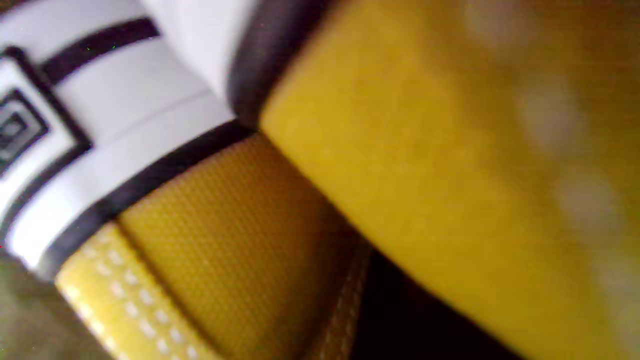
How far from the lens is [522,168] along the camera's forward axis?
40 millimetres

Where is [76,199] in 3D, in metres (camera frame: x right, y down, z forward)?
(-0.043, 0.003, 0.049)

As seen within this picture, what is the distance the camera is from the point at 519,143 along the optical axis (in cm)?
4.0

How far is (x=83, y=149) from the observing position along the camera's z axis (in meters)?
0.049

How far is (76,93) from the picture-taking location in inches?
1.94

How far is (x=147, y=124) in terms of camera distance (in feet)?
0.164

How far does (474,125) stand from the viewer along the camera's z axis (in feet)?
0.132

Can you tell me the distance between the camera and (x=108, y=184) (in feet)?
0.161

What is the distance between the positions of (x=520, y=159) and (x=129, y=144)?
65mm

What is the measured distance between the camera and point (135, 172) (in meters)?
0.049

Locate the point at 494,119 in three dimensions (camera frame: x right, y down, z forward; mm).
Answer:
(27, -9, 40)

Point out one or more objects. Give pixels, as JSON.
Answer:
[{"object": "yellow shoe", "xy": [309, 214]}]
